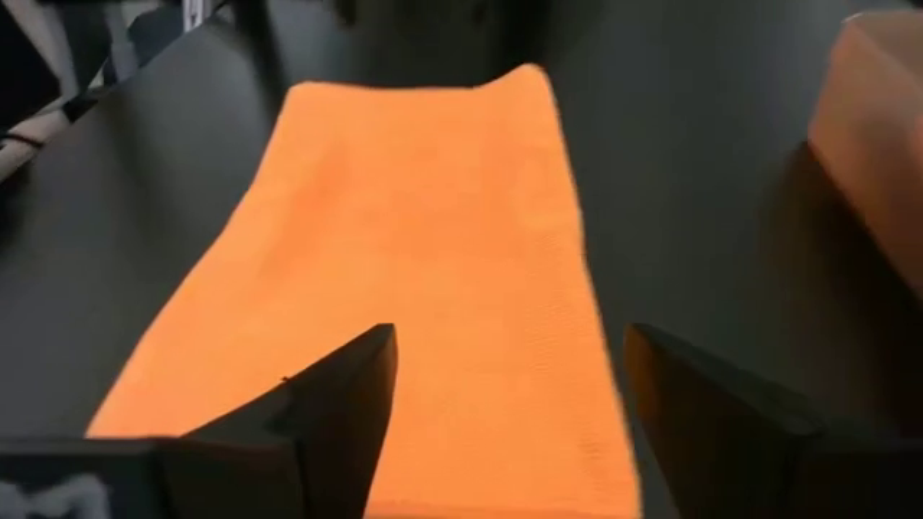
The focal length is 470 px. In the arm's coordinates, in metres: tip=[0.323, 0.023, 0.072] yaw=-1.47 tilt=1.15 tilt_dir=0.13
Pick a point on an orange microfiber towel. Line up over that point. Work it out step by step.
Orange microfiber towel: at (405, 222)
Going straight down, the gripper lands at: (509, 472)
Offset right in the image ≈ -0.048 m
Offset up in the image ≈ 0.136 m
Image right, in the arm's axes = (cos(yaw), sin(yaw)) = (cos(-1.47), sin(-1.47)) = (0.101, -0.995)
Image up, in the arm's axes = (-sin(yaw), cos(yaw)) = (0.995, 0.101)
Move = offset right × image right + offset up × image up = -0.048 × (0.101, -0.995) + 0.136 × (0.995, 0.101) = (0.130, 0.061) m
Target = tip + move = (0.323, 0.023) + (0.130, 0.061) = (0.453, 0.084) m
Distance to move = √(0.130² + 0.061²) = 0.144 m
Lined up to begin with (within 0.02 m)? 0.144 ≥ 0.02, so no
